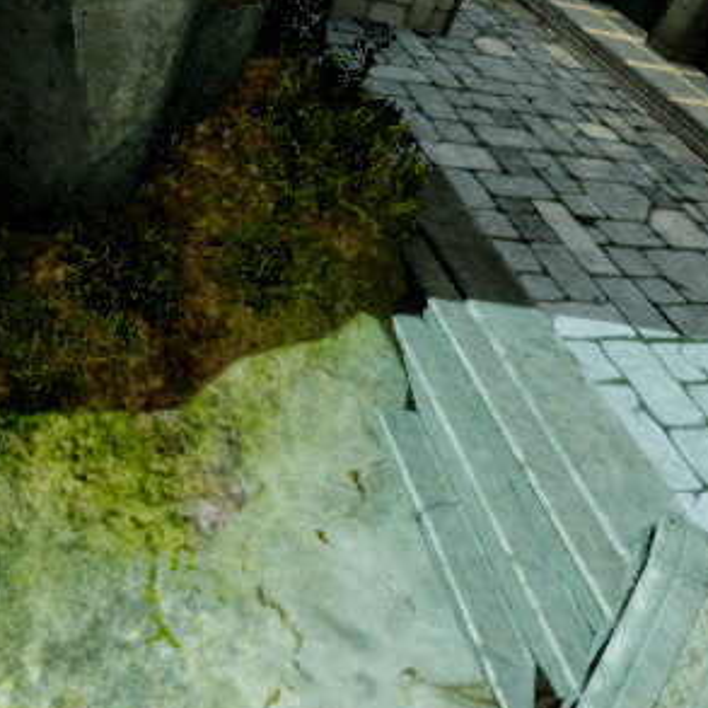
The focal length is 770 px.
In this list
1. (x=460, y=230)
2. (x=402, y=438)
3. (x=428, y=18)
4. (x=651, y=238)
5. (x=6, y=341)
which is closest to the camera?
(x=6, y=341)

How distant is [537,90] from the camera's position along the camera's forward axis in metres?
10.5

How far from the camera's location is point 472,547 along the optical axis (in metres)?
5.43

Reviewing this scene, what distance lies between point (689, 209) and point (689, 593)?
19.2ft

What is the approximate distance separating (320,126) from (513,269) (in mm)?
2148

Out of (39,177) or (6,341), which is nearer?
(6,341)

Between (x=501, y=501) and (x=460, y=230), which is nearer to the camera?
(x=501, y=501)

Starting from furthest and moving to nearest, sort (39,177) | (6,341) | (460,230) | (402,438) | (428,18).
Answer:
(428,18) → (460,230) → (402,438) → (39,177) → (6,341)

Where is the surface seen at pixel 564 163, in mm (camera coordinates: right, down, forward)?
(2420, -2283, 9021)

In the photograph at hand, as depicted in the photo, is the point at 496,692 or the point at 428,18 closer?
the point at 496,692

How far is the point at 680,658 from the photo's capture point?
4.57 meters

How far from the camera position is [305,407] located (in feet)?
18.8

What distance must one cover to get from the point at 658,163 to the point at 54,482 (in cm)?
834

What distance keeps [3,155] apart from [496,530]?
4.27 metres

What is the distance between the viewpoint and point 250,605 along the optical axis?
15.9 feet

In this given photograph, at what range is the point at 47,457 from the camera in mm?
4733

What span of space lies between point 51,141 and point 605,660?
4.58m

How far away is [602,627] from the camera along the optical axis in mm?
4917

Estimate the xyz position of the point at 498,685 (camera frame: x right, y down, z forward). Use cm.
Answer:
(77, 177, 487)

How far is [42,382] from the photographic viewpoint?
484 cm

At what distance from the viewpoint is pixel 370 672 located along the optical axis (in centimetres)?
484

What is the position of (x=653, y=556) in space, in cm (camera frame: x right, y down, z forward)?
(166, 107, 489)

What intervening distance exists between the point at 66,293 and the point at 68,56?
167 cm
